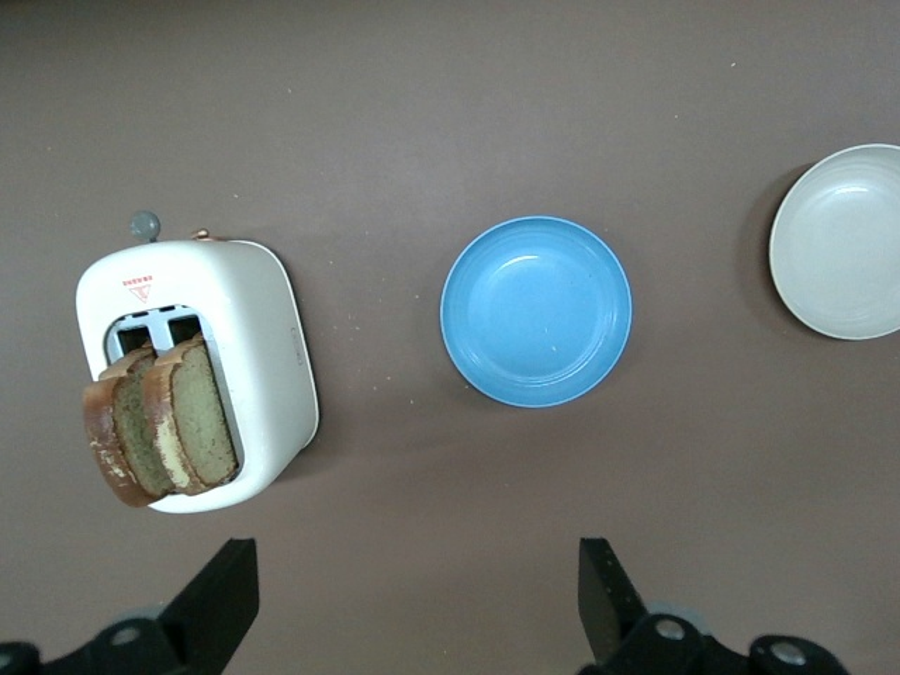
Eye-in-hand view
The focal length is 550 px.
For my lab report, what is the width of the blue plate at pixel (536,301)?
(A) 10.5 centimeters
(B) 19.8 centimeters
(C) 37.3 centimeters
B

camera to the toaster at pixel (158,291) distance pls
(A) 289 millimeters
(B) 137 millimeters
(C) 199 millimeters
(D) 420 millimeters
D

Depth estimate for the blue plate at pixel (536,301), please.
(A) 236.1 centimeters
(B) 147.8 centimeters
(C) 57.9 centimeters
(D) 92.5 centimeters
C

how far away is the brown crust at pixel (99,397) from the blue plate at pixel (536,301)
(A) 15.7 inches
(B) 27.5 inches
A

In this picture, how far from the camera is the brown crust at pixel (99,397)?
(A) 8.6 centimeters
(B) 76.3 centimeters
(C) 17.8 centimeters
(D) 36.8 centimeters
D

